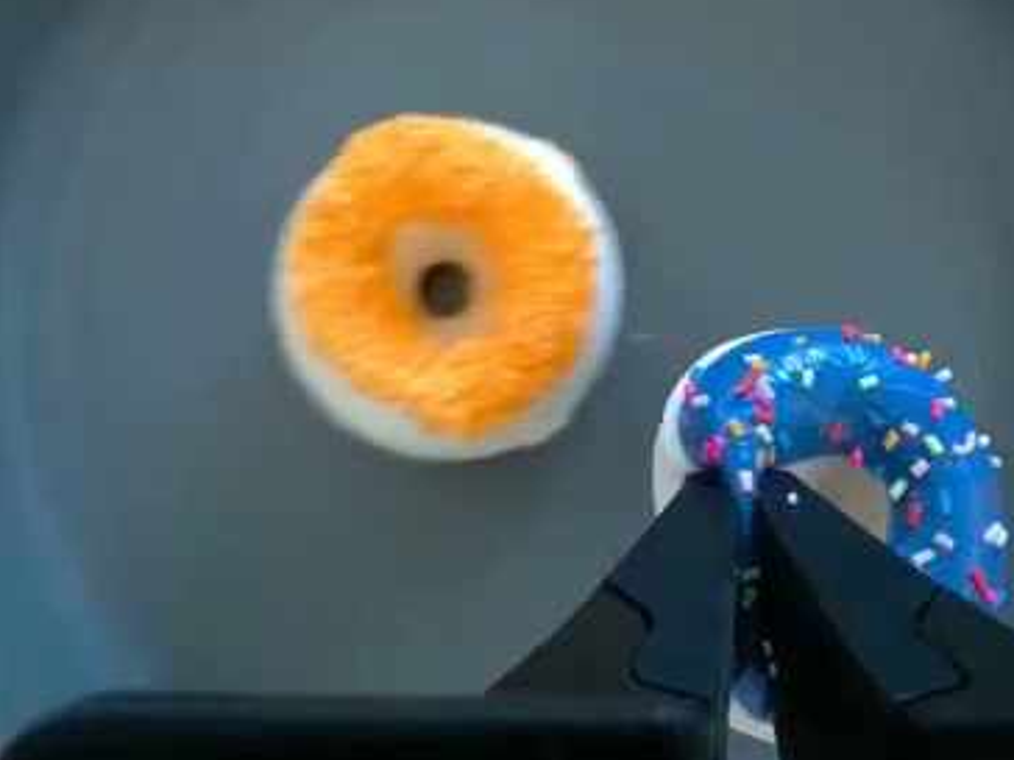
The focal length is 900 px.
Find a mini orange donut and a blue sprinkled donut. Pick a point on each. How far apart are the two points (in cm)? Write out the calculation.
Mini orange donut: at (447, 279), depth ≈ 13.4 cm
Blue sprinkled donut: at (795, 396), depth ≈ 11.8 cm
Gap in the image plane ≈ 5.1 cm
Depth gap = 13.4 - 11.8 = 1.6 cm
Total distance = √(gap in the image plane² + depth gap²) = √(5.1² + 1.6²) = 5.3 cm
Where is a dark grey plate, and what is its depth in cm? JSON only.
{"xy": [795, 26], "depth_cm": 17.1}
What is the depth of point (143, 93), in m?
0.140
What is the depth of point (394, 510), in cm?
15.1
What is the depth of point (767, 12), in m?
0.169
